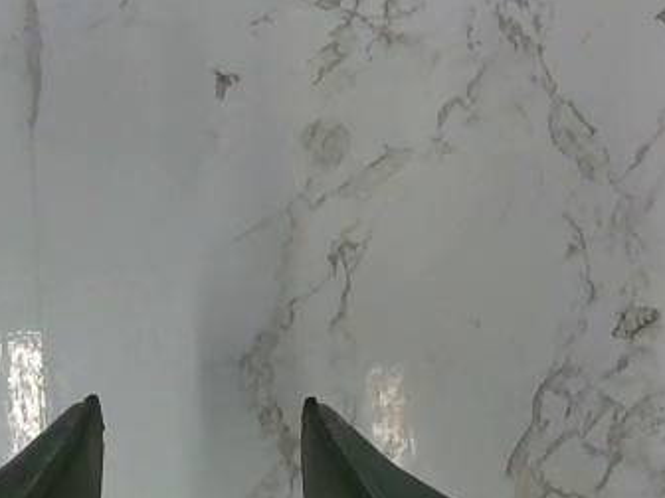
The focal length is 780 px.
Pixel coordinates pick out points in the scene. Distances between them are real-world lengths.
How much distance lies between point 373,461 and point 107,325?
4.53 inches

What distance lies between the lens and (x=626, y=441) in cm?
21.7

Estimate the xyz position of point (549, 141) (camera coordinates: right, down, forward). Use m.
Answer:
(0.057, -0.028, 0.221)

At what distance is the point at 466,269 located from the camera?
216 mm

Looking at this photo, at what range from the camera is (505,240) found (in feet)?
0.714

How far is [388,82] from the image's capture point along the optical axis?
218 mm

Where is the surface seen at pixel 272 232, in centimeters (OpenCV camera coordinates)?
(-1.7, -0.4, 21.1)

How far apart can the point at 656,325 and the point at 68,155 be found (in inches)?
6.50

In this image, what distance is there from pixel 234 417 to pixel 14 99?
0.107 m

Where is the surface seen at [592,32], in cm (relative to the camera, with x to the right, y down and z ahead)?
(6.8, -5.7, 22.4)

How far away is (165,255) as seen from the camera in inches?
8.18

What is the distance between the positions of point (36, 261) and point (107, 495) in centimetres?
6.7

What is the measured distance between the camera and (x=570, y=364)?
21.7 centimetres

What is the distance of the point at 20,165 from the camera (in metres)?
0.206

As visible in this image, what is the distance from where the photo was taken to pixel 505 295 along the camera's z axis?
216 millimetres

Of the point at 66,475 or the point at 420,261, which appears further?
the point at 420,261

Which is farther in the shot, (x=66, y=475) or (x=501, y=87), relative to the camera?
(x=501, y=87)

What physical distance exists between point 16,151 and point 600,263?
161 millimetres

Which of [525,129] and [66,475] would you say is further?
[525,129]

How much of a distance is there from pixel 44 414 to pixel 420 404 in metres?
0.103

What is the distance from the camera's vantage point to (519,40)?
8.75 inches
